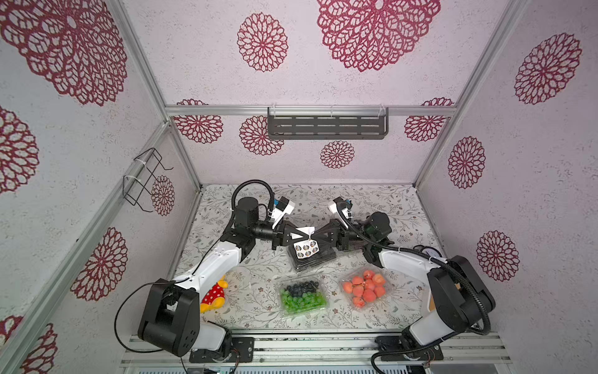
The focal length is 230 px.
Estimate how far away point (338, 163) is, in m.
1.196
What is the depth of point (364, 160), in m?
1.171
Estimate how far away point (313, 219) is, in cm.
109.6
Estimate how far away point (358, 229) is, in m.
0.692
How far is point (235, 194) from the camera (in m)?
0.606
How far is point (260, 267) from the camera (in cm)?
94.5
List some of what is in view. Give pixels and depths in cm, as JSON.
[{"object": "green grape blueberry clamshell box", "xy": [300, 296], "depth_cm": 82.4}]
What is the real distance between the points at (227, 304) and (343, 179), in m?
0.831
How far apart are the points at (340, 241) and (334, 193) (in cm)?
55.9
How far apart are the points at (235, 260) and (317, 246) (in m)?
0.261
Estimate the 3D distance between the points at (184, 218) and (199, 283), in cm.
79.4
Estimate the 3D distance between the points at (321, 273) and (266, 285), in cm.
22.3
